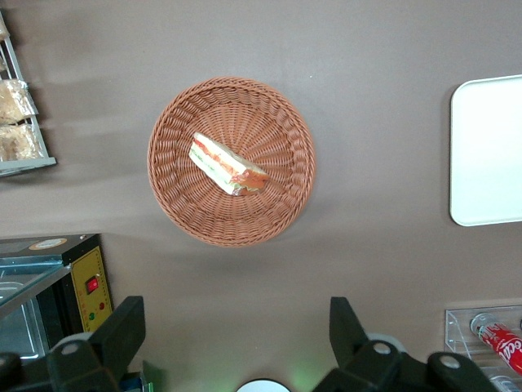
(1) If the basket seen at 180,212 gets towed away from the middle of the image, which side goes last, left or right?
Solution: Right.
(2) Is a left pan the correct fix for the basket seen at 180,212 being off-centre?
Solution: Yes.
